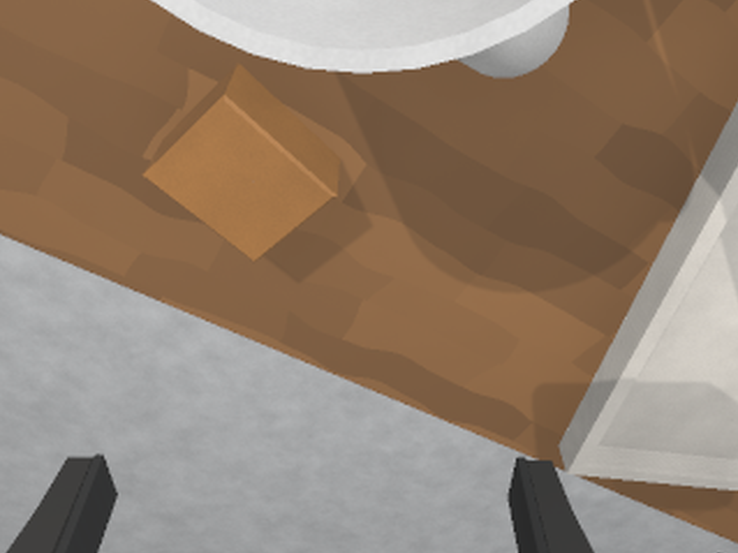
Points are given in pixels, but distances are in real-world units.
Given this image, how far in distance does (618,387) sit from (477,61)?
15.7cm

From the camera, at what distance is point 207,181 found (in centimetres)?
19.3

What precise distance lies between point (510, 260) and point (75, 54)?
164 millimetres

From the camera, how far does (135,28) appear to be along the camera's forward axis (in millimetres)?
191

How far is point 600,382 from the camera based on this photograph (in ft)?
0.92

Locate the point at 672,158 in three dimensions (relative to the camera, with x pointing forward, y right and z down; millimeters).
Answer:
(219, 102, -40)

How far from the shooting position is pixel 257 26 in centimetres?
8.1

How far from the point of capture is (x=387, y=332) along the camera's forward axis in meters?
0.27

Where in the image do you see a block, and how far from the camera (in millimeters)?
(246, 165), 190 millimeters

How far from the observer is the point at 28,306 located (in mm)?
1148

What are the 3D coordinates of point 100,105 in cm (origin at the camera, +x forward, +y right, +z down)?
(20.6, -8.6, -5.5)

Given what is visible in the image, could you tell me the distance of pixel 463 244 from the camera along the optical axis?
24.1cm

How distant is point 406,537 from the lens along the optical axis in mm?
1614
